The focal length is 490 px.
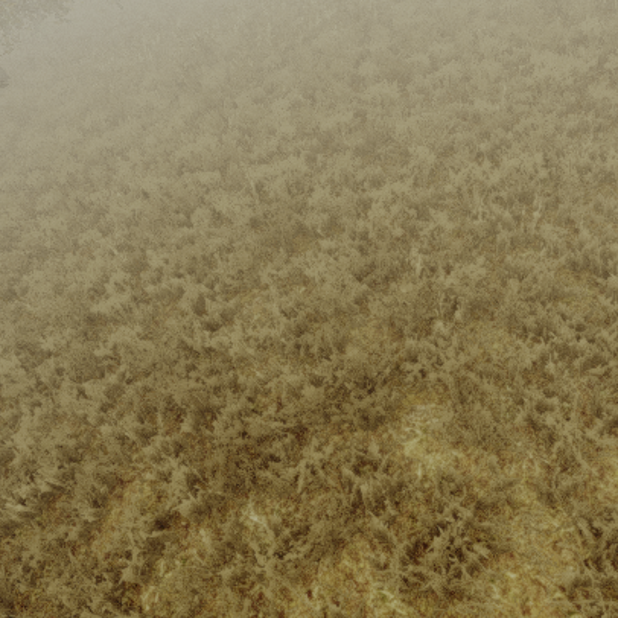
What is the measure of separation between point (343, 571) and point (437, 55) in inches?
342

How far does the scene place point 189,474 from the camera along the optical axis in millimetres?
5003

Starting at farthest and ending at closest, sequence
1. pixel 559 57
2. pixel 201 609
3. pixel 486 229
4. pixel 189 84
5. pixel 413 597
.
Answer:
pixel 189 84 → pixel 559 57 → pixel 486 229 → pixel 201 609 → pixel 413 597

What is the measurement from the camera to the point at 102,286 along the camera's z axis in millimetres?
7370

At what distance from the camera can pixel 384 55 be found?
9322 mm

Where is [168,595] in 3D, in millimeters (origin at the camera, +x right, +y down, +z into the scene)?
(-1232, 2450, 4564)

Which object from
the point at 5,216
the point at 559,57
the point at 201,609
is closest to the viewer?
the point at 201,609

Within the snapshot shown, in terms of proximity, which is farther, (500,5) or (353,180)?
(500,5)

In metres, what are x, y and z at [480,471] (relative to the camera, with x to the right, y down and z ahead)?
(1.48, 1.37, 4.49)

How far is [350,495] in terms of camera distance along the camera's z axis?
4.40 m

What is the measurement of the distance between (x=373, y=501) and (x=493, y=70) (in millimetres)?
6972

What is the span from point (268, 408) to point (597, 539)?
2.93 meters

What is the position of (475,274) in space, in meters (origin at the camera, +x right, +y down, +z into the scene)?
(1.77, -0.39, 5.22)

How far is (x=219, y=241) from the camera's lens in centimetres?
704

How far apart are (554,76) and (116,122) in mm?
9918

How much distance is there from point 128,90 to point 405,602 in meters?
12.8

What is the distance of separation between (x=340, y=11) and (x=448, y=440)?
11.4 m

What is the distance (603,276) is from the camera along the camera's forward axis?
17.3 feet

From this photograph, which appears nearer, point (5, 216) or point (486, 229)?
point (486, 229)

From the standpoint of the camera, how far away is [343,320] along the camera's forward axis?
594cm

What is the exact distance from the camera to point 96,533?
5.02m

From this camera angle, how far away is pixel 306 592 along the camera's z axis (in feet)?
14.1

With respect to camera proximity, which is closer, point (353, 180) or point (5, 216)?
point (353, 180)
